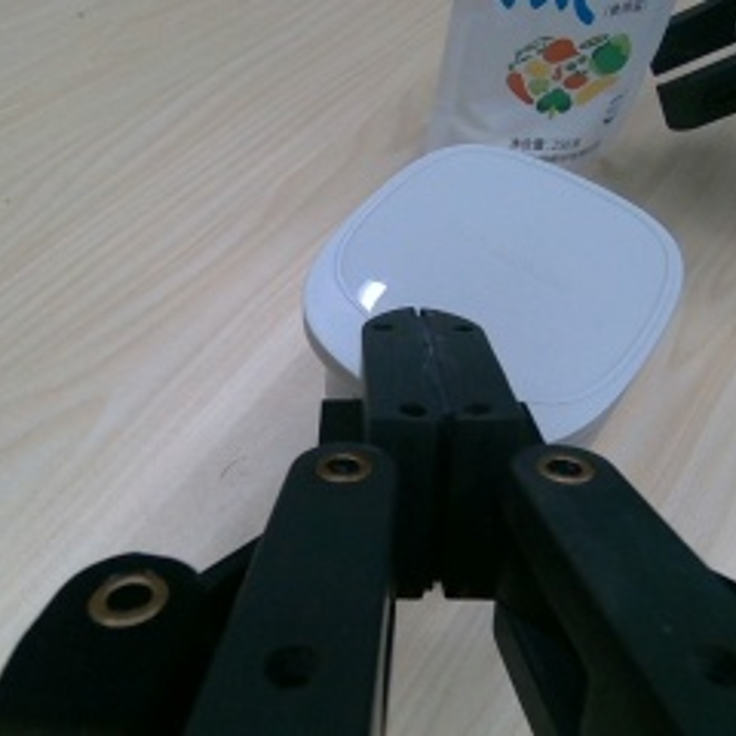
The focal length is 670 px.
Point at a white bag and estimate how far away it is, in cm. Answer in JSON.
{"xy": [547, 56], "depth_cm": 28.6}
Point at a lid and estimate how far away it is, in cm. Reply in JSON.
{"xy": [489, 237], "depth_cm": 16.5}
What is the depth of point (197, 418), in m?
0.256
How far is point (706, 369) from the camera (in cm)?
28.5
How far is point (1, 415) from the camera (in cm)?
25.1
